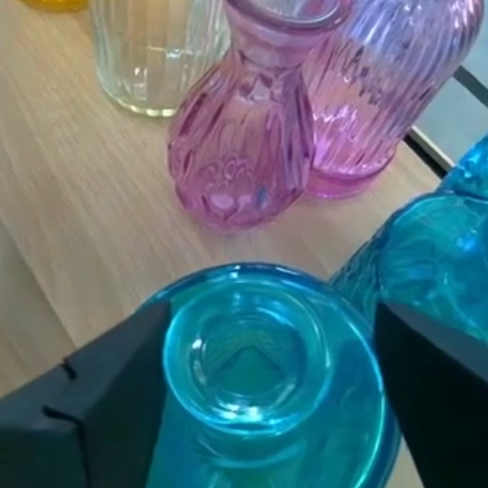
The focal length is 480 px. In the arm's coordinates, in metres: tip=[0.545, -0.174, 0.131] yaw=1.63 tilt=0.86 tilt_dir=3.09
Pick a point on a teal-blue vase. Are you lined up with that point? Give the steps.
Teal-blue vase: at (257, 372)
Going straight down, the gripper lands at: (274, 325)
Error right in the image: about -0.004 m
Error up in the image: about -0.010 m
Image right, in the arm's axes = (cos(yaw), sin(yaw)) = (cos(1.63), sin(1.63)) = (-0.059, 0.998)
Image up, in the arm's axes = (-sin(yaw), cos(yaw)) = (-0.998, -0.059)
Move = error right * image right + error up * image up = -0.004 * (-0.059, 0.998) + (-0.010) * (-0.998, -0.059) = (0.010, -0.003) m
Goal = tip + move = (0.545, -0.174) + (0.010, -0.003) = (0.555, -0.177) m
Length of the move = sqrt(0.010^2 + (-0.003)^2) = 0.010 m
Lined up (within 0.02 m)? 0.010 < 0.02, so yes
